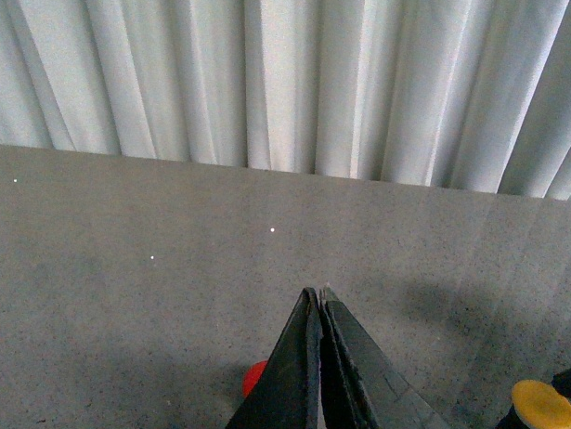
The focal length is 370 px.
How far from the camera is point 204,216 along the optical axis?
1.943 feet

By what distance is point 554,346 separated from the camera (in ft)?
1.233

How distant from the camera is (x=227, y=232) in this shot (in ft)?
1.814

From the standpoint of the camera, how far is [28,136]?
2.551ft

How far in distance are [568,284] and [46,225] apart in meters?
0.733

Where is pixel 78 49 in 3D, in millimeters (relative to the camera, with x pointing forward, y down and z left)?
(656, -293, 368)

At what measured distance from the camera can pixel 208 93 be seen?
662mm

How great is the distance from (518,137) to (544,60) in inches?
5.45

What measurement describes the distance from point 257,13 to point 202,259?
374 mm

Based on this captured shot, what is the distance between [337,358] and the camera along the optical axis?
0.246ft

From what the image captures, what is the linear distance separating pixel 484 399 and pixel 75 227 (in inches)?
22.56

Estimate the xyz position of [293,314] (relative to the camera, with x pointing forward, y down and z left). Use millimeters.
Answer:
(86, 23, -2)

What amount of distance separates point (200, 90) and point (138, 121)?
144 mm

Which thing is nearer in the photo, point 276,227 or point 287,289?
point 287,289

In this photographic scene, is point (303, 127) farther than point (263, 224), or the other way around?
point (303, 127)

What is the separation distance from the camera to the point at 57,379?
339mm

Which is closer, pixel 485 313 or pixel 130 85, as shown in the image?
pixel 485 313

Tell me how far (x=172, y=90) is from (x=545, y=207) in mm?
684

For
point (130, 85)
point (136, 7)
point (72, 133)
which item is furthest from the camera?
point (72, 133)

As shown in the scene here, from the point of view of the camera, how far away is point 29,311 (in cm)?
41.3

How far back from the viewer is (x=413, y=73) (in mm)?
585

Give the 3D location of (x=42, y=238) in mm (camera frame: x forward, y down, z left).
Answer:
(537, 35, 358)

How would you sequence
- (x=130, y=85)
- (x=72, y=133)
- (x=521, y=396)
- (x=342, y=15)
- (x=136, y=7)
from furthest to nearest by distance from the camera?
(x=72, y=133) > (x=130, y=85) > (x=136, y=7) > (x=342, y=15) > (x=521, y=396)
